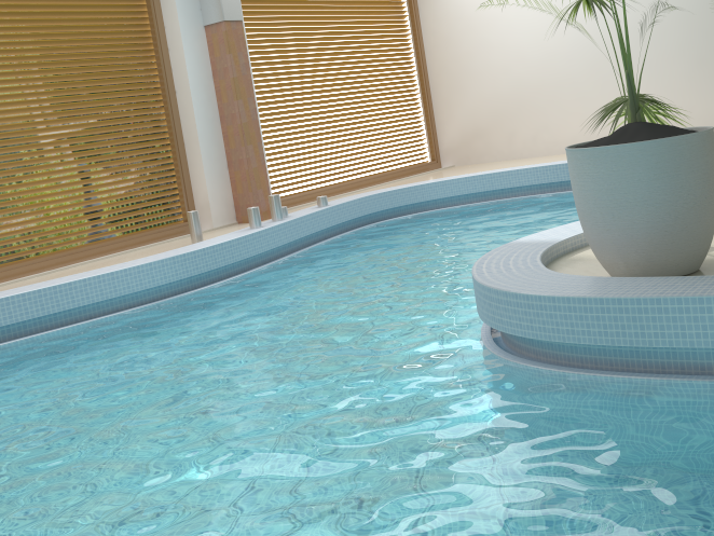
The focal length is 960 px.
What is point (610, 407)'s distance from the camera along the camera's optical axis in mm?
3611

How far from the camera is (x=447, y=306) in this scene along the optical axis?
579 cm

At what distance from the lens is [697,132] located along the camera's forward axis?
4220 millimetres

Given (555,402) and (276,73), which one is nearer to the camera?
(555,402)

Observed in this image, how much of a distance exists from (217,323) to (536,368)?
8.98ft

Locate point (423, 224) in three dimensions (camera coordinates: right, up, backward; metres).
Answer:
(0.69, 0.45, -10.02)

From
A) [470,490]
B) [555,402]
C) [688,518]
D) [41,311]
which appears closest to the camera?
[688,518]

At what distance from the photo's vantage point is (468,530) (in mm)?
2767

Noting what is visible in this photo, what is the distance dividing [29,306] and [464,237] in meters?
3.79

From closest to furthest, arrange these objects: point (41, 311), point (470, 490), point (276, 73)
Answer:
point (470, 490), point (41, 311), point (276, 73)

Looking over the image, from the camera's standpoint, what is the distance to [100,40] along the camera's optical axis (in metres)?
9.63

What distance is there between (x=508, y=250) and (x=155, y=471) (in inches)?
99.5

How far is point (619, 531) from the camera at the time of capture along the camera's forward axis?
2633mm

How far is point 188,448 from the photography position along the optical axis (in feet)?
12.6

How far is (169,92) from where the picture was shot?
1007 cm

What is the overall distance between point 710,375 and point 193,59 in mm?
7474

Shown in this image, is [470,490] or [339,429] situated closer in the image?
[470,490]

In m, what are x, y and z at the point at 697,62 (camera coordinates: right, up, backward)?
(4.31, 2.62, -12.22)

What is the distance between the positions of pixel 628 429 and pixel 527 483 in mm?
530

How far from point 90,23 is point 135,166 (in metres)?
1.55

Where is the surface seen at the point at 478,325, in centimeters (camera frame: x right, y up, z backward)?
(65, -30, -520)

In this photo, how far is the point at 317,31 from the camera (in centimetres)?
1259
